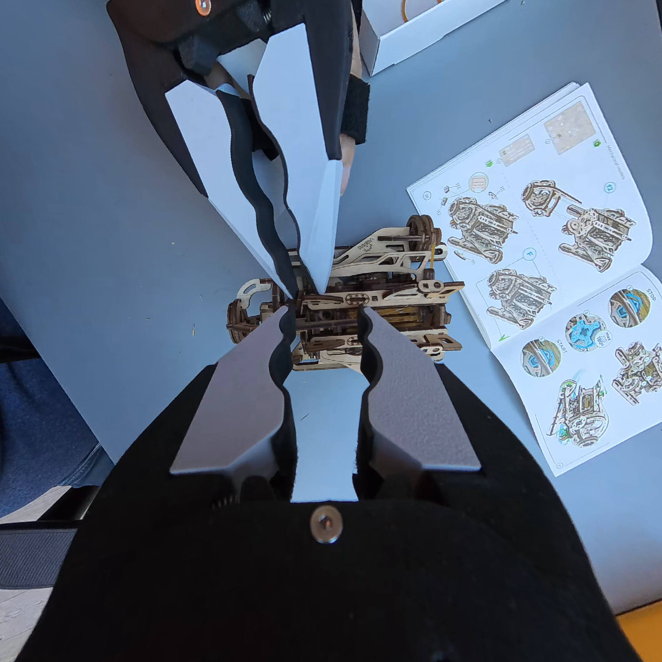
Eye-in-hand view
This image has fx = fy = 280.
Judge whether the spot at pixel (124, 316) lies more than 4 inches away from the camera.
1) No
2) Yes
2)
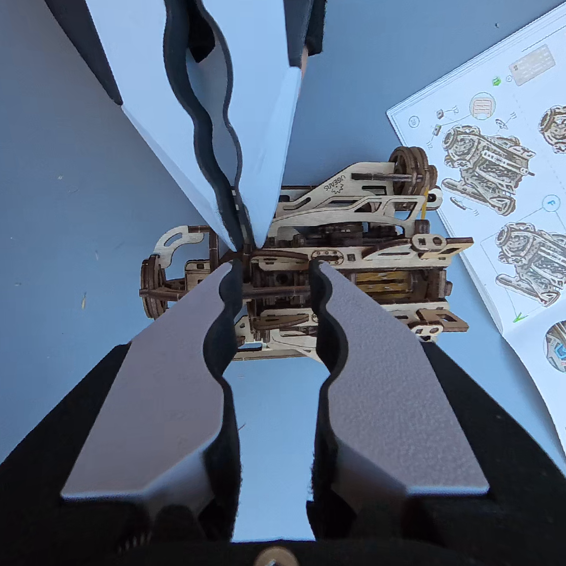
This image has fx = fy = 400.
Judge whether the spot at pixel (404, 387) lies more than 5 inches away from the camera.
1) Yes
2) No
2)
